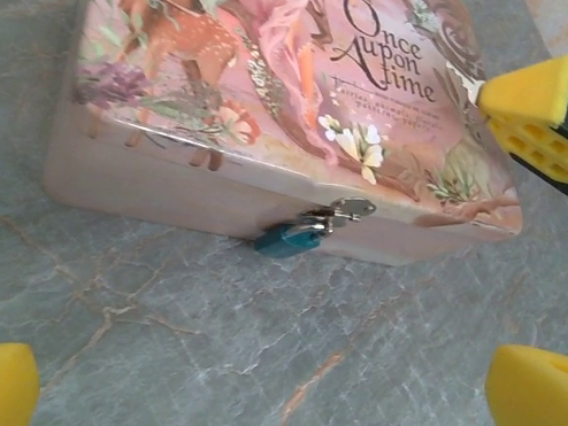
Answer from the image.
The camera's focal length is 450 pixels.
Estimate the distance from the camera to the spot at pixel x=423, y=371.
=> The spot at pixel x=423, y=371 sits about 301 mm away.
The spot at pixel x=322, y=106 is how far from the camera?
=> Somewhere near 198 mm.
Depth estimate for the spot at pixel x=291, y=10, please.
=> The spot at pixel x=291, y=10 sits about 207 mm away.
